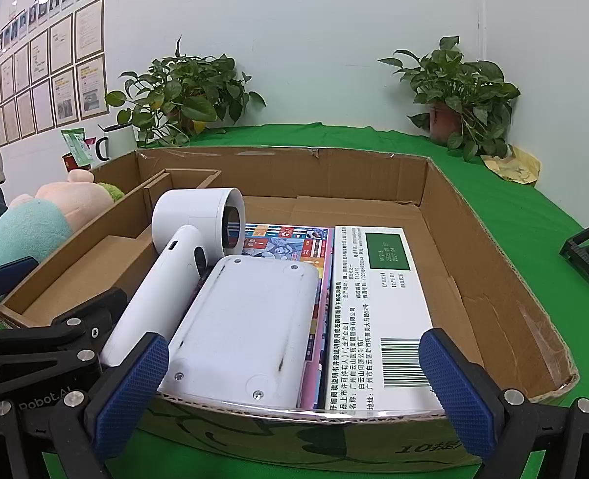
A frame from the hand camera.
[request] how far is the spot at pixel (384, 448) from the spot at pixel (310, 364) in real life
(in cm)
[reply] 6.4 cm
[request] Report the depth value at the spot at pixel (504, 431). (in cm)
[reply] 5.1 cm
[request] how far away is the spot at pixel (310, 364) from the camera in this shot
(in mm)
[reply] 159 mm
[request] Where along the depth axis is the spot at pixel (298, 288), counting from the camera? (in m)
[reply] 0.186 m
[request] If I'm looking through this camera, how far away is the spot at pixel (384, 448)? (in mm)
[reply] 111 mm
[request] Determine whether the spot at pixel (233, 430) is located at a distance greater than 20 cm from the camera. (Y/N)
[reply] N
